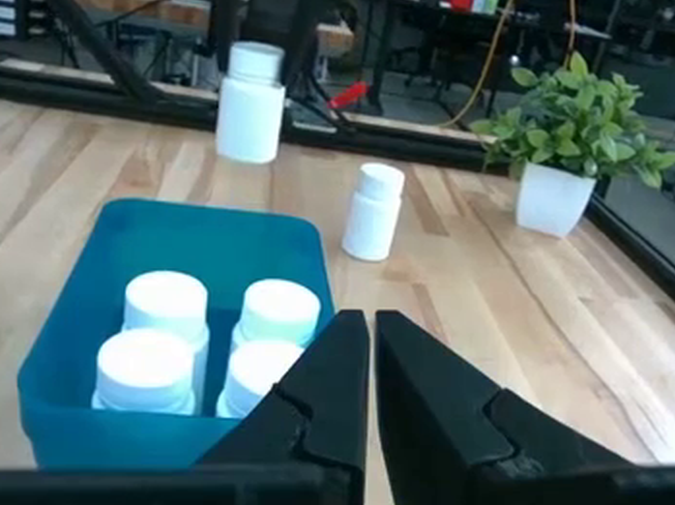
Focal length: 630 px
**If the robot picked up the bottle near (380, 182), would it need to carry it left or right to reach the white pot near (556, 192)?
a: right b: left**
a

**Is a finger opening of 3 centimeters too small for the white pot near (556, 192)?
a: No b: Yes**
b

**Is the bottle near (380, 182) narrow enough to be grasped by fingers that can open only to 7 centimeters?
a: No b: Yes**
b

